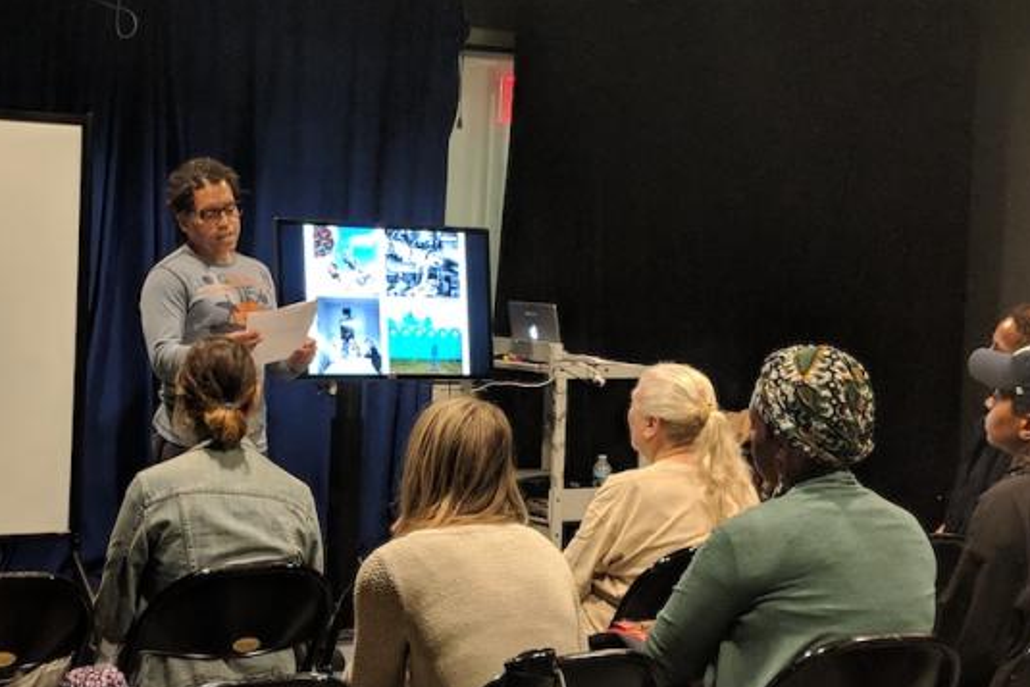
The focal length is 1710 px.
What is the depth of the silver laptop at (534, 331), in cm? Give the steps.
Edge pixels: (534, 302), (534, 362)
True size ≈ 24.0 cm
Apparent size = 362 - 302 = 60 px
Distance = focal length × true size / apparent size = 1710 × 24.0 / 60 = 684.0 cm
